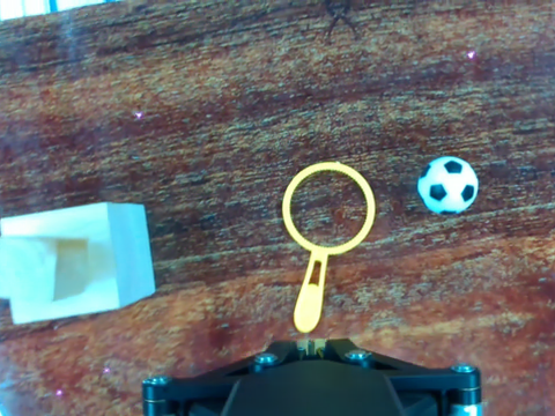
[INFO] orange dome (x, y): no orange dome visible
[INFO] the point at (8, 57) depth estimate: 353 millimeters
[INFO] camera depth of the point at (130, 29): 345 millimeters
